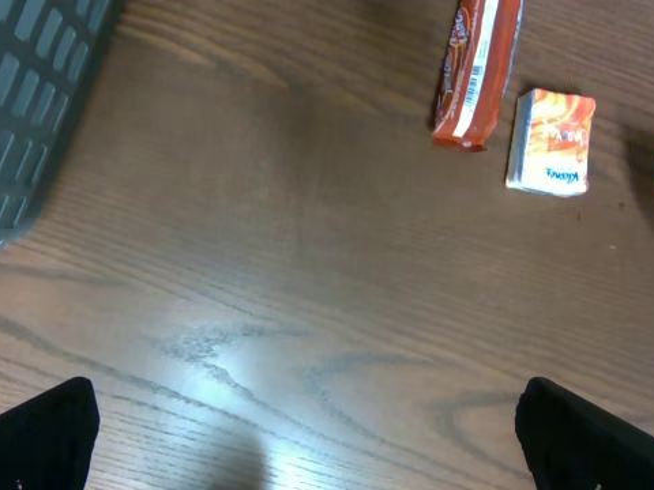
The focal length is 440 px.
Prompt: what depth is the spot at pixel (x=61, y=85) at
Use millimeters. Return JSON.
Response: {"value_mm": 277}

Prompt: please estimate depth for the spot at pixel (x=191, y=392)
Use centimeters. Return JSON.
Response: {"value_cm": 33.4}

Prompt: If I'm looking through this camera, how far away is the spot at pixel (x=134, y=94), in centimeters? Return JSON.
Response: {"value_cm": 32.7}

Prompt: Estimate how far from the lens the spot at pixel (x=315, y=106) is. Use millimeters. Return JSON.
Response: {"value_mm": 345}

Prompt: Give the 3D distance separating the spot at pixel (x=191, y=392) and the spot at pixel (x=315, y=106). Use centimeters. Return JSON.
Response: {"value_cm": 24.1}

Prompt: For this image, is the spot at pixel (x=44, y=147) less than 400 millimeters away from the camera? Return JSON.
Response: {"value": true}

